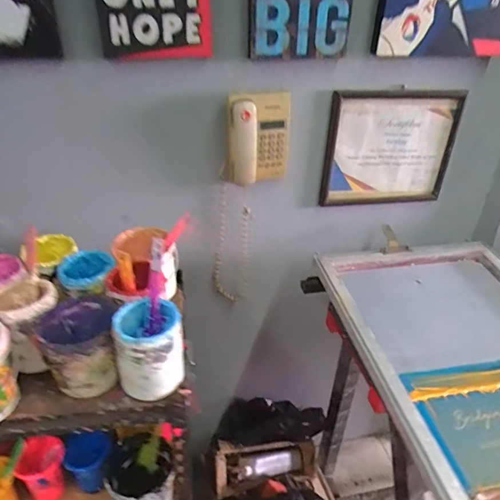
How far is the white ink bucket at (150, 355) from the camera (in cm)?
69.6
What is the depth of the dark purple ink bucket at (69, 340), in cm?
73.0
